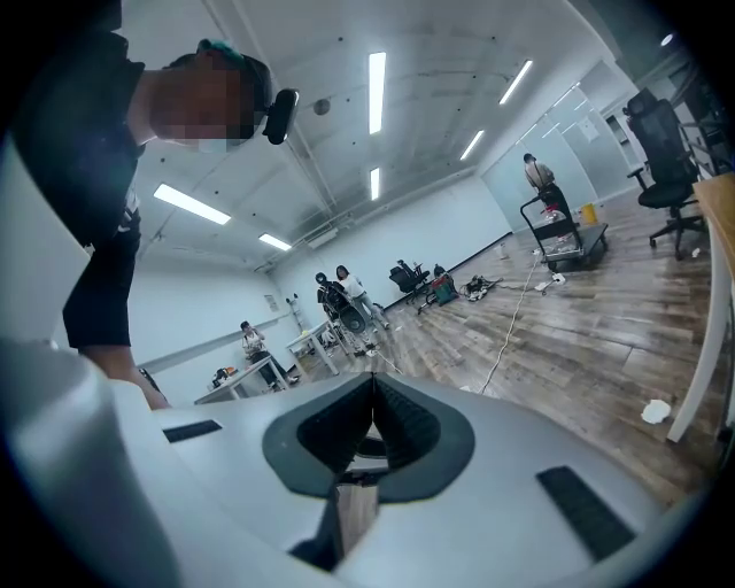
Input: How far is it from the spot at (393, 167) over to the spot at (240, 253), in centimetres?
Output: around 477.7 centimetres
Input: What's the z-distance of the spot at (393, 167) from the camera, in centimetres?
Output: around 438.1 centimetres
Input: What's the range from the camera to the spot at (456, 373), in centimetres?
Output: around 118.4 centimetres
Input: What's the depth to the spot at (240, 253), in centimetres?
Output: around 383.2 centimetres
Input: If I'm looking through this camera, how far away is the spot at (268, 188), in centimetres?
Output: around 276.2 centimetres
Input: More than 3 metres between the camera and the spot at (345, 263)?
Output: yes
